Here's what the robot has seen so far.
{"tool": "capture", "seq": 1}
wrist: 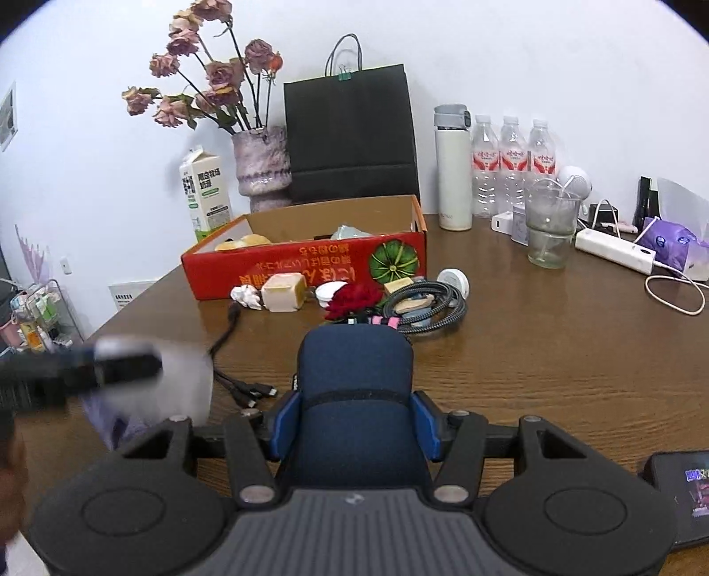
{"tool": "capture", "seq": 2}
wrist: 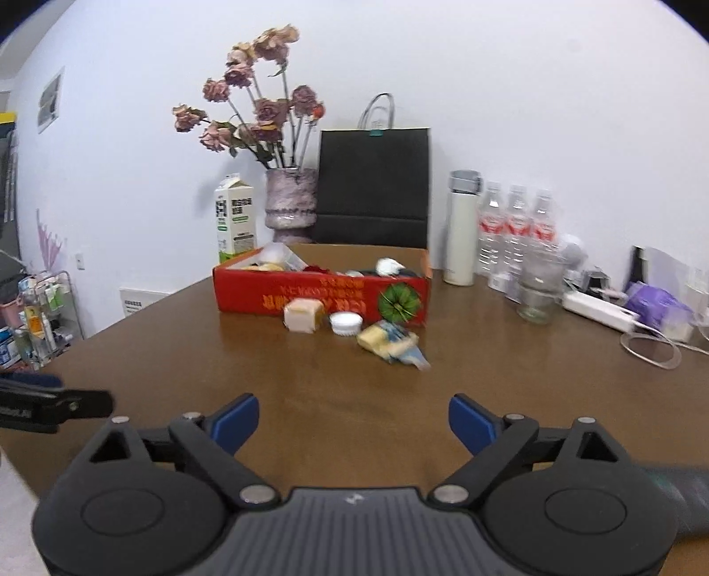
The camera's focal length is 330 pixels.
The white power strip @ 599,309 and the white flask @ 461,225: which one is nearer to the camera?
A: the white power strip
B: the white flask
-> A
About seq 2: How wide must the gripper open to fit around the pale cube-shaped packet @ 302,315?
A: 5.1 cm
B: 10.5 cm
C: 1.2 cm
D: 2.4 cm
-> A
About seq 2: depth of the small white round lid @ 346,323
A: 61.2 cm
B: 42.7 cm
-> B
